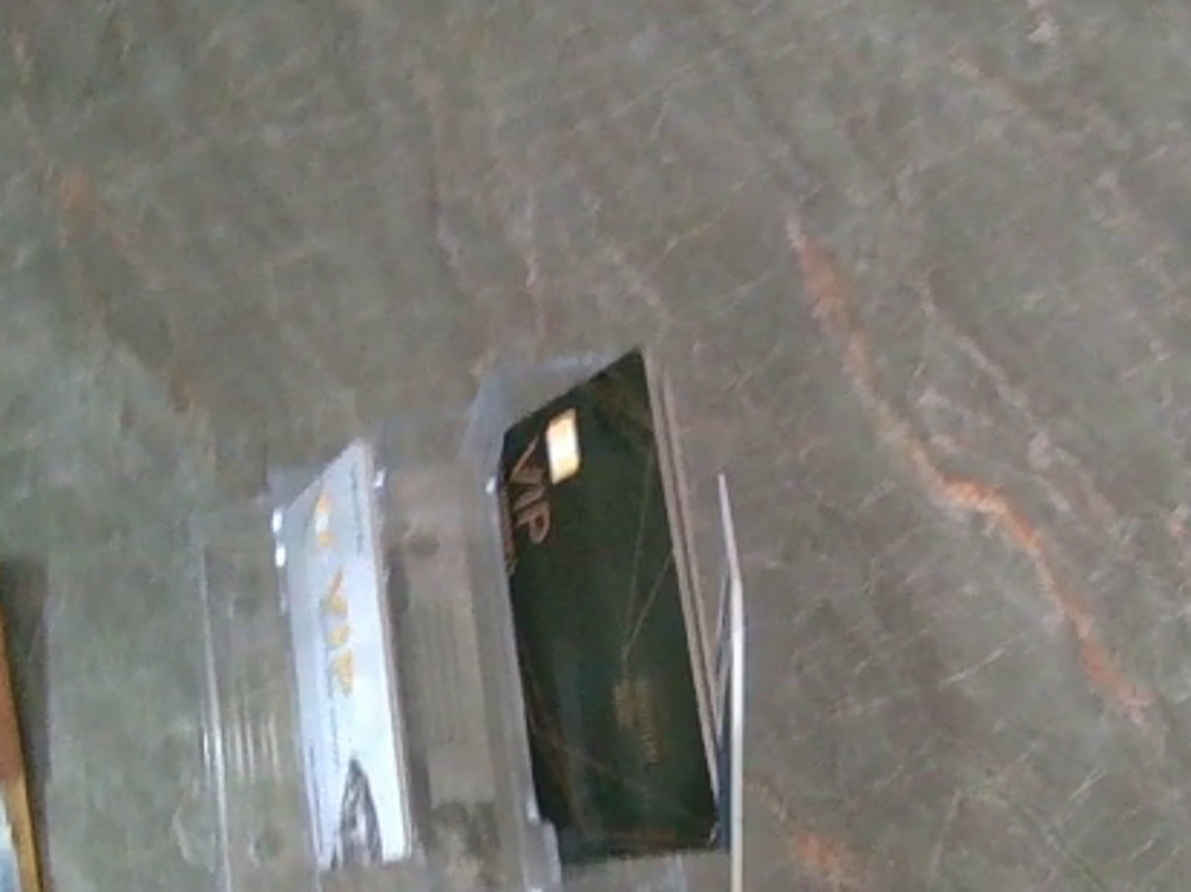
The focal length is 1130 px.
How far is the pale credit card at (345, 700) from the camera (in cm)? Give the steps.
True size ~ 8.5 cm
Endpoints: (322, 473), (362, 866)
Apparent size = sqrt((362 - 322)**2 + (866 - 473)**2) = 395 px
Depth = focal length * true size / apparent size = 1130 * 8.5 / 395 = 24.3 cm
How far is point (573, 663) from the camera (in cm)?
21.0
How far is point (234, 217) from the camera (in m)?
0.307
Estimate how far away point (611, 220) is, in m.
0.327
